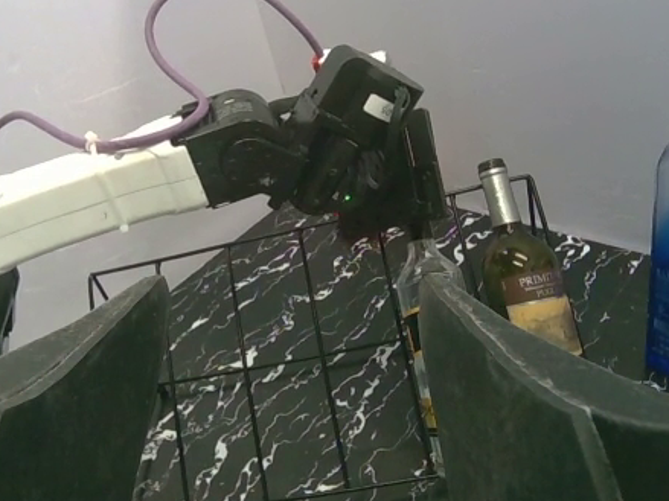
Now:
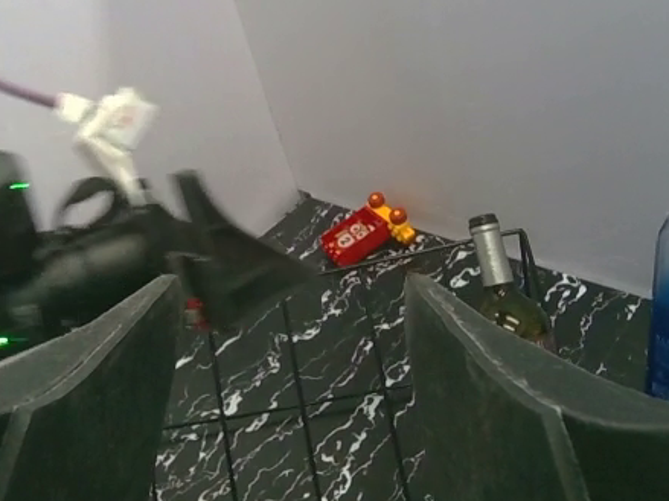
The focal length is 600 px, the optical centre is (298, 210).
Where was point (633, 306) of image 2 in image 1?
[635, 262]
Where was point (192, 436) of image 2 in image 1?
[210, 387]
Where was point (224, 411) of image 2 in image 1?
[241, 365]
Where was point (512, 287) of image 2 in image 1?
[520, 225]
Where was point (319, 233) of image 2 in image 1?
hidden
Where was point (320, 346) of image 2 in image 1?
[333, 305]
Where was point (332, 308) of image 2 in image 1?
[344, 271]
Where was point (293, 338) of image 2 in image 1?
[306, 299]
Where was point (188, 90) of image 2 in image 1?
[204, 65]
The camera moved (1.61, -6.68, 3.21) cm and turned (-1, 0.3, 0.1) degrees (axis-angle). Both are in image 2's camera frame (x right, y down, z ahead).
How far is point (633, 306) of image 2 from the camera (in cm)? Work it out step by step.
Same point in image 1: (635, 262)
Lens distortion: small
With the camera's turn undone = (635, 262) rotated by (1, -0.3, -0.1) degrees = (631, 251)
Disparity in y = 251 − 306 = -55 px
Pixels from centre = 251 − 210 = 41 px
Depth = (focal length × move down − pixels from centre × move ahead) ÷ disparity = (600 × (-6.68) − 41 × 3.21) ÷ (-55) = (-4008 − 131.61) ÷ (-55) = -4139.61 ÷ (-55) = 75.3 cm
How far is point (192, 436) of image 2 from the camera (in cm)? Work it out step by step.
Same point in image 1: (210, 387)
Lens distortion: small
With the camera's turn undone = (210, 387) rotated by (1, -0.3, -0.1) degrees = (208, 376)
Disparity in y = 376 − 436 = -60 px
Pixels from centre = 376 − 210 = 166 px
Depth = (focal length × move down − pixels from centre × move ahead) ÷ disparity = (600 × (-6.68) − 166 × 3.21) ÷ (-60) = (-4008 − 532.86) ÷ (-60) = -4540.86 ÷ (-60) = 75.7 cm
